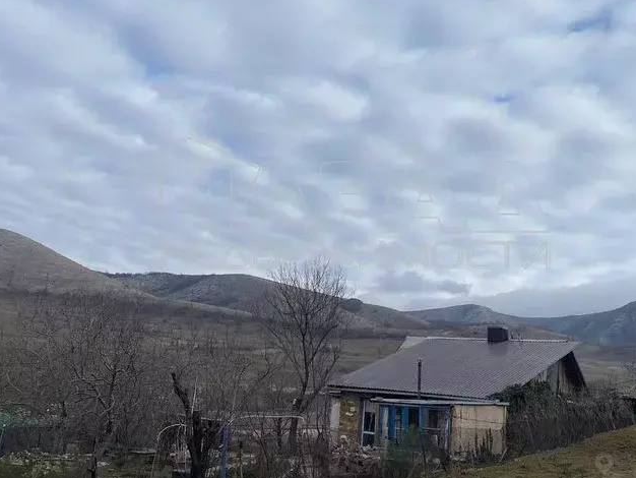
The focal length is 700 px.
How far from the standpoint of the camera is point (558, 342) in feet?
100

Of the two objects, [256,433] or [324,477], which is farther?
[256,433]

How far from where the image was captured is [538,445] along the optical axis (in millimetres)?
21896

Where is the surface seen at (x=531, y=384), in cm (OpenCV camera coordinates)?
(792, 540, 2617)

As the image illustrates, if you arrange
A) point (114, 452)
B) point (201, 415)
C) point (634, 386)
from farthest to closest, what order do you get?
point (634, 386)
point (114, 452)
point (201, 415)

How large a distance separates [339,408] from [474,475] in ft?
41.3

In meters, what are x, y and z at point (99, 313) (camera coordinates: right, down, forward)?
(-8.97, 3.07, 29.22)

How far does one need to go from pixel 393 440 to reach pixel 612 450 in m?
6.89

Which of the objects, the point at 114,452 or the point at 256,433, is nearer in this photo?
the point at 256,433

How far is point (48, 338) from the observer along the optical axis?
27.8 meters

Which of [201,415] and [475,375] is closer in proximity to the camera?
[201,415]

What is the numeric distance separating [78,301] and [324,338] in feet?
45.5

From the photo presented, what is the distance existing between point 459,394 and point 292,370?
37.1 m

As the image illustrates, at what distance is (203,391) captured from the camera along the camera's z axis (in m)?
23.0

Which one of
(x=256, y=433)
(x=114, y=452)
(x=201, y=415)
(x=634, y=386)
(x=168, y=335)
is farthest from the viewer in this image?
(x=168, y=335)

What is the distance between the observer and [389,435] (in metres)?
26.2

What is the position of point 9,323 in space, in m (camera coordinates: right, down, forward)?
(-31.12, 8.58, 72.18)

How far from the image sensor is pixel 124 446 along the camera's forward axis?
2842 cm

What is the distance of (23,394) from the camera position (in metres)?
25.1

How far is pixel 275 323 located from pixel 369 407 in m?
8.58

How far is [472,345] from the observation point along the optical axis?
32807 millimetres

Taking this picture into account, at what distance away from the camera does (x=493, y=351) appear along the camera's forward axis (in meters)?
30.9

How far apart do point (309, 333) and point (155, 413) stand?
7453mm
